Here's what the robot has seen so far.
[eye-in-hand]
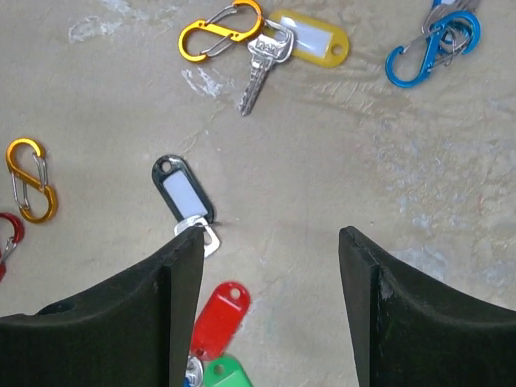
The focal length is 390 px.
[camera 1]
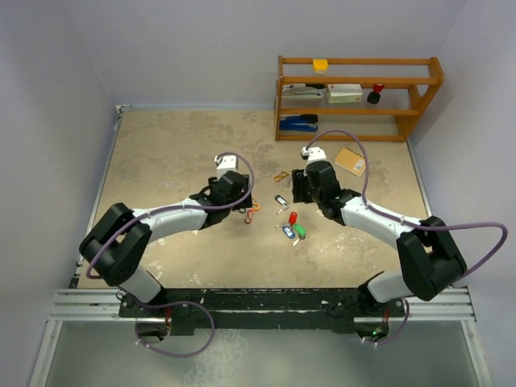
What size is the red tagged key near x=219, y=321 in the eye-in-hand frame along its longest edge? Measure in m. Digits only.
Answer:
0.050
